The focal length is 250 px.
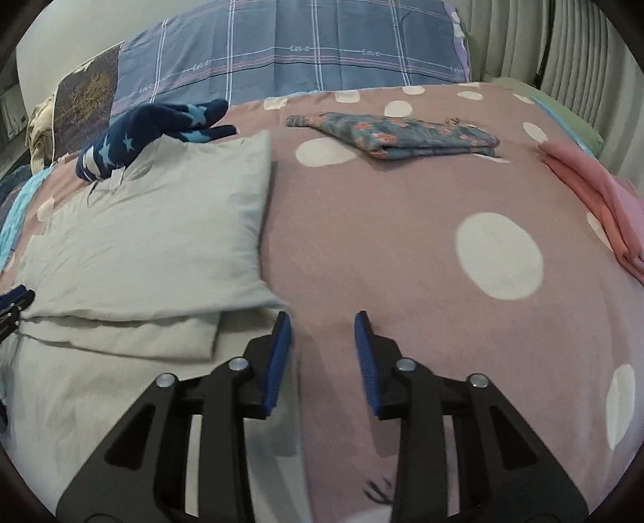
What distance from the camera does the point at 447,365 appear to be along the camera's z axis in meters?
0.102

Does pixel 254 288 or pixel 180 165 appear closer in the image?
pixel 254 288

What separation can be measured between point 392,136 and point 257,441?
239 mm

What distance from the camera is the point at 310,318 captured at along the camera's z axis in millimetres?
126

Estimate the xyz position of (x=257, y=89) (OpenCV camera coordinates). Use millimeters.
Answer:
(-206, -529, 642)

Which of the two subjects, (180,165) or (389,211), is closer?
(389,211)

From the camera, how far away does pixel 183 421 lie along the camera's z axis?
57 millimetres

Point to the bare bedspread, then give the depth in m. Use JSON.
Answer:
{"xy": [403, 241], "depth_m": 0.151}

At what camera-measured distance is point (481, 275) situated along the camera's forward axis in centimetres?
12.8

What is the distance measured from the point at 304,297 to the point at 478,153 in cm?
26.4

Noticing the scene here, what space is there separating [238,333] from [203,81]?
889mm

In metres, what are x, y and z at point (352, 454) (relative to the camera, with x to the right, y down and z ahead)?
(0.013, 0.089, 0.084)

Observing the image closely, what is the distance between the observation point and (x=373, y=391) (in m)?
0.071

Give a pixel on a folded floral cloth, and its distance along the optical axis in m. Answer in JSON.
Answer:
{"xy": [403, 137], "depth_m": 0.204}

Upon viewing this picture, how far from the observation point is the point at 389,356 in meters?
0.085

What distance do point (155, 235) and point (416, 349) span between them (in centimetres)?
20.3

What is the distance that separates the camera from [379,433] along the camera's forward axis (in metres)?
0.089

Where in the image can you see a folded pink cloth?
[596, 193]

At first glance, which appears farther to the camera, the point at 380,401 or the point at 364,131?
the point at 364,131

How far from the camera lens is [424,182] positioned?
18.7 cm
